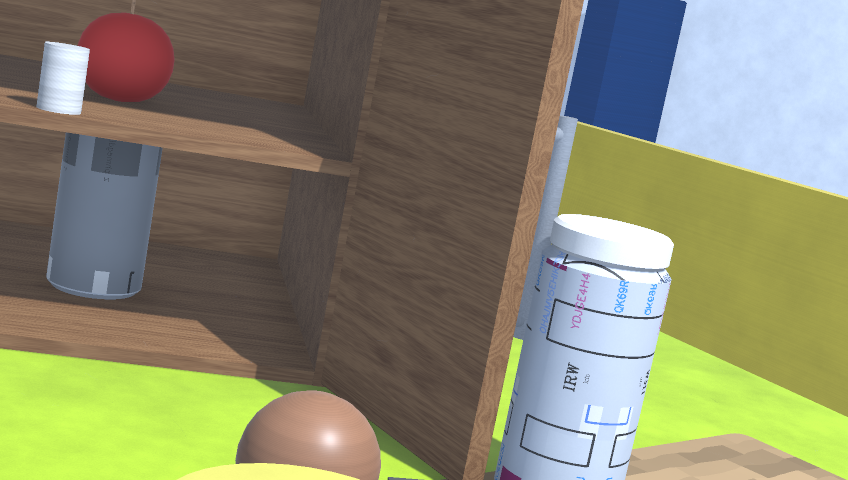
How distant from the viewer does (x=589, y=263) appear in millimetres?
619

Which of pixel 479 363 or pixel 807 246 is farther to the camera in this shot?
pixel 807 246

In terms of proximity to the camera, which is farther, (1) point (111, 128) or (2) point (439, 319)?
(1) point (111, 128)

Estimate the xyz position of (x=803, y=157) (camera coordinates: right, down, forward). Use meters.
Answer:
(0.948, -0.206, 3.082)

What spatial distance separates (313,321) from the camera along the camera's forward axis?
2.689ft

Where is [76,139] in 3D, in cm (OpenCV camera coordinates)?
(-23.5, -6.8, 83.3)

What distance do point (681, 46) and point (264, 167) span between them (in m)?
2.391

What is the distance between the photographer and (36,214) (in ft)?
3.382

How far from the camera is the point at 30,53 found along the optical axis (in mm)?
1002

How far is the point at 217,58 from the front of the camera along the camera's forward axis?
1.031m

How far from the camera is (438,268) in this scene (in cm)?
68.3

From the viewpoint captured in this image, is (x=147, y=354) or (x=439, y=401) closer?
(x=439, y=401)

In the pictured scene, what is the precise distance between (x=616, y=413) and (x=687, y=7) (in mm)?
2772

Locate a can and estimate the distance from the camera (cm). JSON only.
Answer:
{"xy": [103, 216], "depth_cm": 83.8}

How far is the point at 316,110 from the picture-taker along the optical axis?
3.163 feet

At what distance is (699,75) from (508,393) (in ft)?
8.304

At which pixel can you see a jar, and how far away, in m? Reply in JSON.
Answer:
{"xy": [586, 351], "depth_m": 0.621}

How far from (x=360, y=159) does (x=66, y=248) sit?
0.753ft

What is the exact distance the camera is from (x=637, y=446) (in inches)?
31.15
